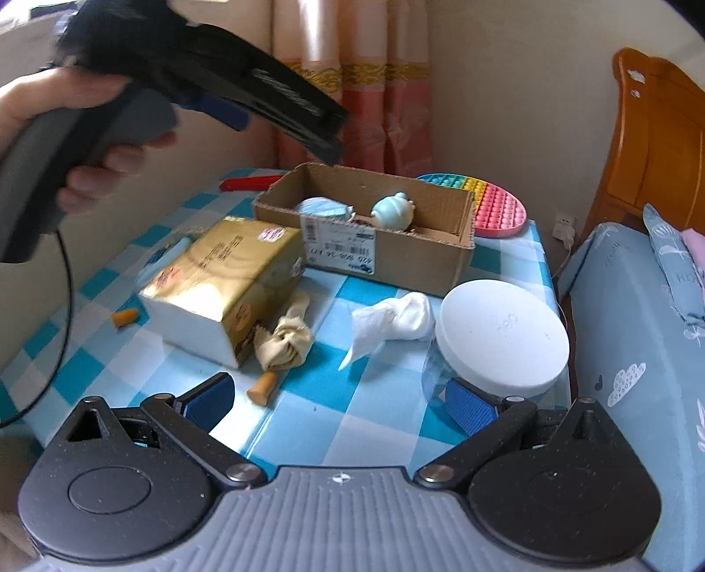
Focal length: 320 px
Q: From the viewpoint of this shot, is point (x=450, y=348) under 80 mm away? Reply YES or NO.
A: NO
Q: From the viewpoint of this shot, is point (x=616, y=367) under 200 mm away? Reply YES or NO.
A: NO
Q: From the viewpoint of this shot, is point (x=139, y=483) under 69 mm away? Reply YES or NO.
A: YES
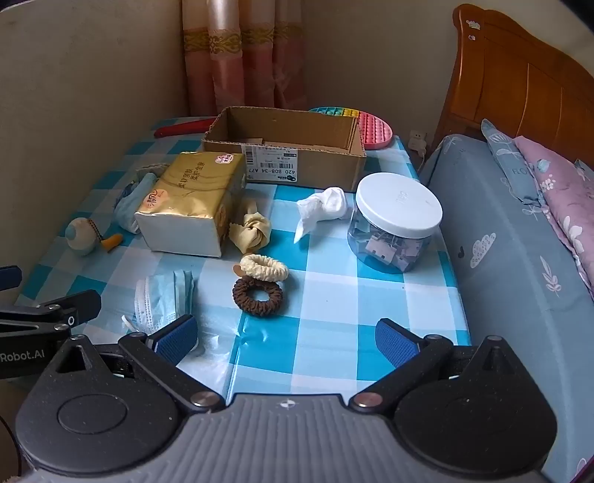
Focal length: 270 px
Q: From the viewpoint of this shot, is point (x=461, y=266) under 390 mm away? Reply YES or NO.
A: NO
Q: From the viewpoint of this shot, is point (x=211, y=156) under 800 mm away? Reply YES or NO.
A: YES
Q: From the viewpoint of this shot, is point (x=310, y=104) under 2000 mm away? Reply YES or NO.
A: YES
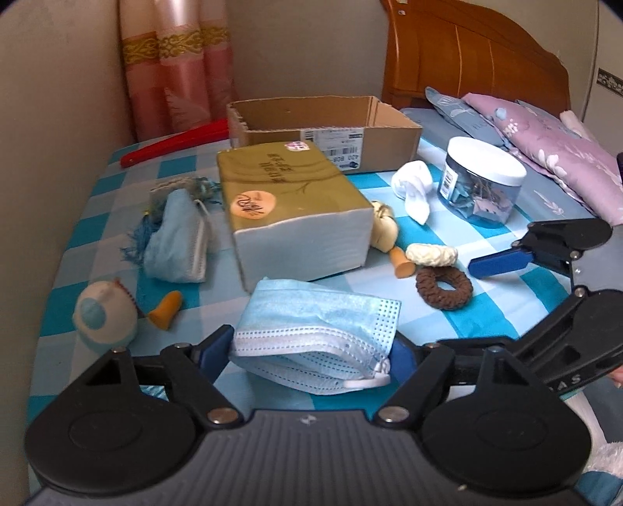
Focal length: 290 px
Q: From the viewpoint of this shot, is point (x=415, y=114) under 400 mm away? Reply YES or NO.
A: NO
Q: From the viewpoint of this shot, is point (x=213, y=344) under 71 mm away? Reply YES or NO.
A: NO
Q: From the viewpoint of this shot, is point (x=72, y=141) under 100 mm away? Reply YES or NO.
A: NO
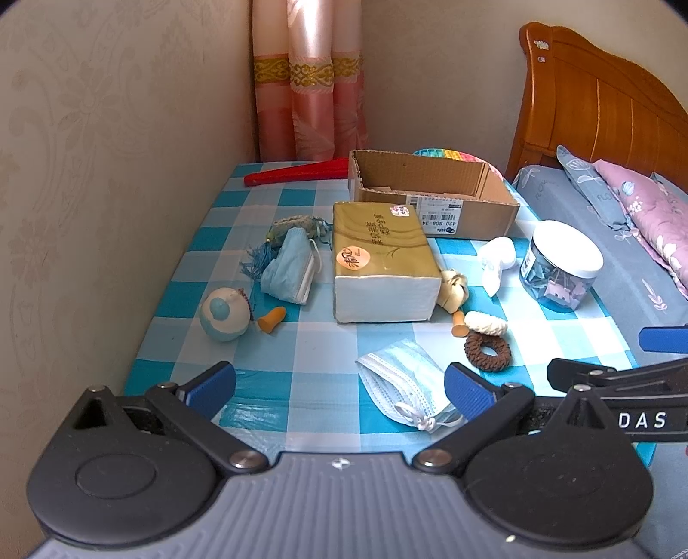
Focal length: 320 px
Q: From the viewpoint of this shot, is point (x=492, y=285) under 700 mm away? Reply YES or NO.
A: YES
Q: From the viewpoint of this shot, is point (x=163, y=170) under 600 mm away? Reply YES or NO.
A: YES
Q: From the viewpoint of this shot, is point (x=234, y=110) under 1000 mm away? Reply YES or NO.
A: YES
